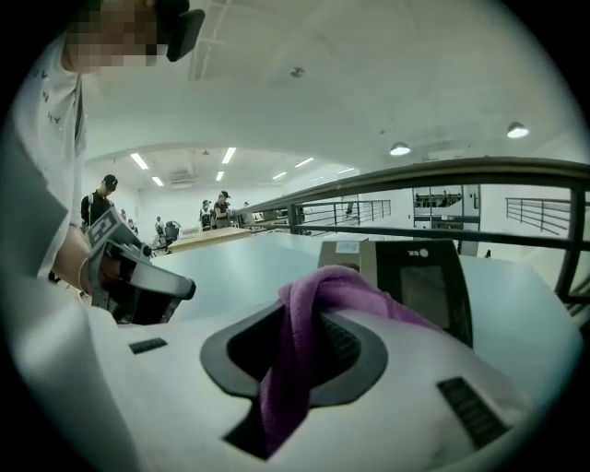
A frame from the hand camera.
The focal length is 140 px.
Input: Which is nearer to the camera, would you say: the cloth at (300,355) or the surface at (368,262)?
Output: cloth at (300,355)
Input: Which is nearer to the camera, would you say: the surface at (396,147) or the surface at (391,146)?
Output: surface at (396,147)
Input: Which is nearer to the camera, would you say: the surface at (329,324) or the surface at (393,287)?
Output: surface at (329,324)
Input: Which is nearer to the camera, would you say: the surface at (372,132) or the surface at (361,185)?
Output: surface at (361,185)
